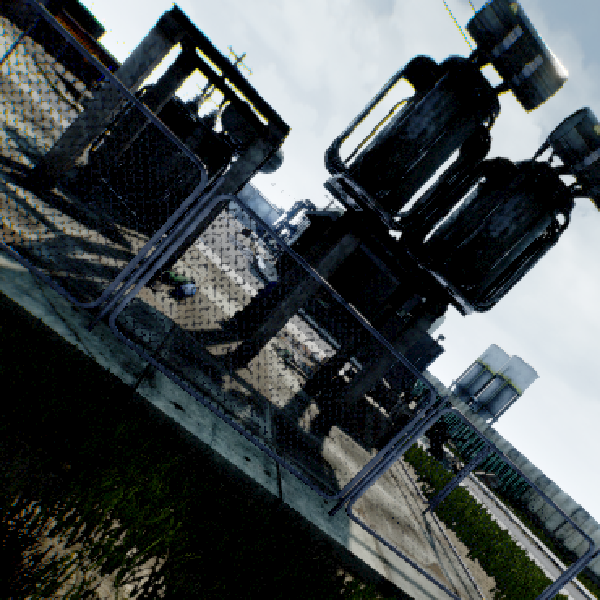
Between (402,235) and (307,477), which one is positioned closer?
(307,477)

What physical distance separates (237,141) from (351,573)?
1003 centimetres

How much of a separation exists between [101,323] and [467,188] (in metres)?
7.38

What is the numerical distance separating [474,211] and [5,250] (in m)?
8.50

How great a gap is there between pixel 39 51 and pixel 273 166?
2510 centimetres

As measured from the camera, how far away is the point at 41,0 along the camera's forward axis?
34.7 metres

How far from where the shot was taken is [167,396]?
5.98m

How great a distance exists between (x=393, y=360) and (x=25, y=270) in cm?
653

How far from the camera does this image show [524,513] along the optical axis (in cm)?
3683

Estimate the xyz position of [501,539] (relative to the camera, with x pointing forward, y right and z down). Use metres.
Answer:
(14.30, 6.09, 7.20)

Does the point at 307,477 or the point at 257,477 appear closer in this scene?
the point at 257,477

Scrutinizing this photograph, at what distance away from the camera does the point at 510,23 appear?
859 cm

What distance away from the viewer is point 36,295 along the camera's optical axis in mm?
5709

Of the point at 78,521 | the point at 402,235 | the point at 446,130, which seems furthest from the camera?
the point at 402,235

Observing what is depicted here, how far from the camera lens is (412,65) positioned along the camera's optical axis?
32.8ft

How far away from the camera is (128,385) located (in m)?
5.49

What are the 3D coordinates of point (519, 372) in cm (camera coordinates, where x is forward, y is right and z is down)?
(6179, 2751, 908)

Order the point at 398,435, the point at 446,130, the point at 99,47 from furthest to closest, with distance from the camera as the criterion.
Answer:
1. the point at 99,47
2. the point at 446,130
3. the point at 398,435

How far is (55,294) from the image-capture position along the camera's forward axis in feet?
20.1

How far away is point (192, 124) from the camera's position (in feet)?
44.5

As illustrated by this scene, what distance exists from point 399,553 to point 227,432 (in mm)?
2975

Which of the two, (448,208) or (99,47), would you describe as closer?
(448,208)

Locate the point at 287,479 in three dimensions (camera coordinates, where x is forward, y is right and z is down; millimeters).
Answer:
(6535, -144, 2348)
